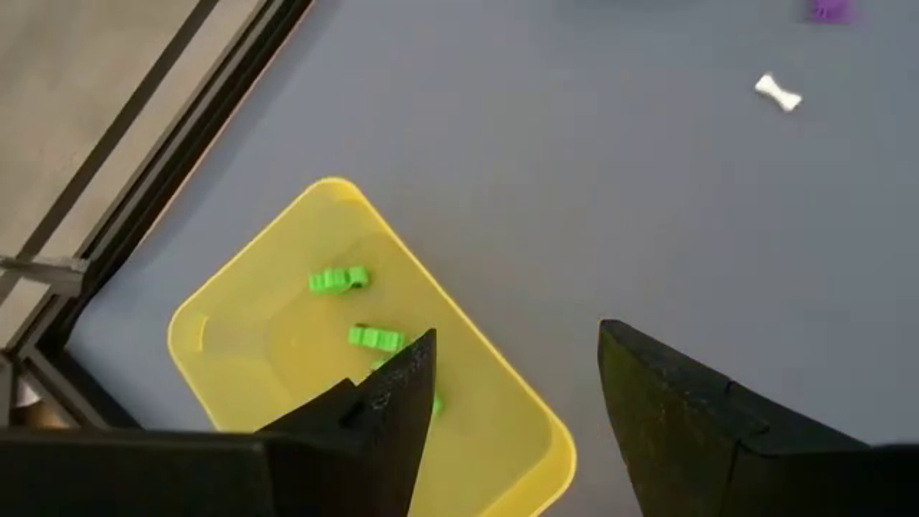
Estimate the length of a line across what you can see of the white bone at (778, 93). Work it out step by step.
Actual size ~ 2.7 cm
Opposite edges: (758, 79), (797, 106)
Apparent size = sqrt((797 - 758)**2 + (106 - 79)**2) = 47 px
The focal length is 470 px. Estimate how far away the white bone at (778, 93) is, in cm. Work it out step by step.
Depth = focal length * actual size / apparent size = 470 * 2.7 / 47 = 27.0 cm
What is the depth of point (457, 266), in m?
0.286
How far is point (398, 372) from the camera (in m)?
0.078
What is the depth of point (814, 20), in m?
0.274
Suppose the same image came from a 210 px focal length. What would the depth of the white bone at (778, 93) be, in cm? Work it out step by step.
Depth = focal length * actual size / apparent size = 210 * 2.7 / 47 = 12.1 cm
